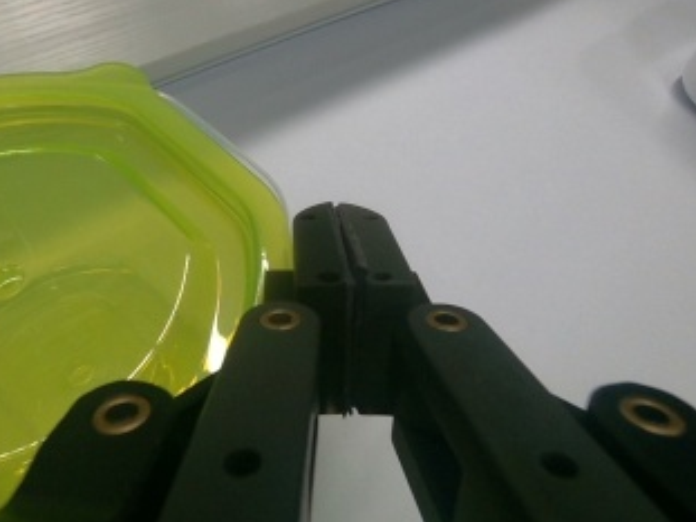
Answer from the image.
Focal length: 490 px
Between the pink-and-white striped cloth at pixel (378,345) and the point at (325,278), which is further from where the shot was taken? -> not in frame
How distant is the point at (386,240) from the point at (298,442)? No need to be exact. -> 0.06 m
Estimate the distance from the camera to the yellow-green lid at pixel (19,292). No need to be exact. -> 0.14 m
Tell me how far into the scene the point at (424,178) sits, measured from the camera. No need to be exact. -> 0.20 m
